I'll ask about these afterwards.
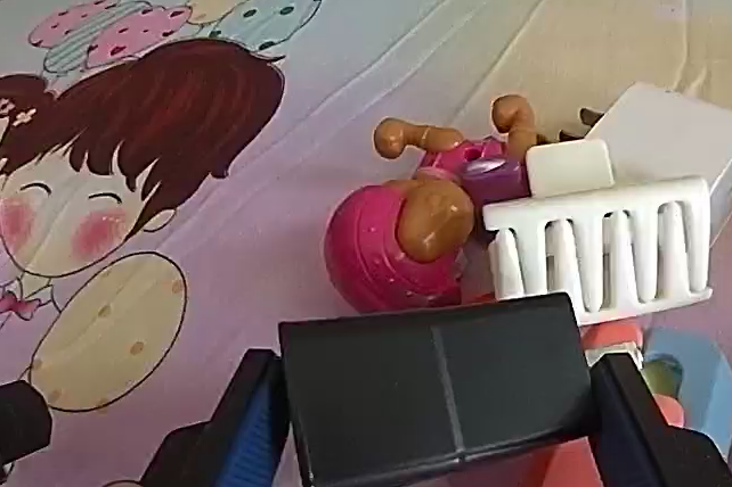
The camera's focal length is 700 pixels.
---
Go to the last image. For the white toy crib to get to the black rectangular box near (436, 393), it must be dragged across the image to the left.
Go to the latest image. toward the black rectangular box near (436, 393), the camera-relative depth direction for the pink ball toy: closer
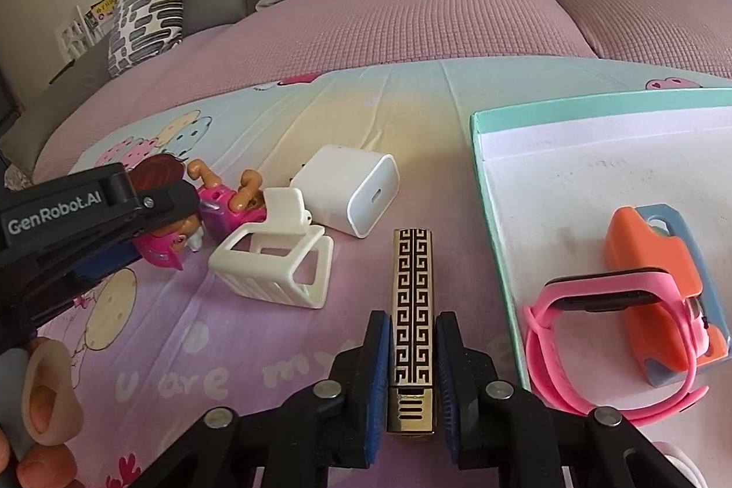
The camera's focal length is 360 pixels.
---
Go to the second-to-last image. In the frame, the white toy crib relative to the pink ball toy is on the right.
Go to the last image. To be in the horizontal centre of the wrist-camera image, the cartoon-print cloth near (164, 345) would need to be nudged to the right.
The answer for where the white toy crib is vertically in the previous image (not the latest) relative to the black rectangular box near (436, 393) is up.
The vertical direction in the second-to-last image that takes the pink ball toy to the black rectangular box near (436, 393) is down.
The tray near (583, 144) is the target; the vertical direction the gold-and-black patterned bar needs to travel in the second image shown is up.
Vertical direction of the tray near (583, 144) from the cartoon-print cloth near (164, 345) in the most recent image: up
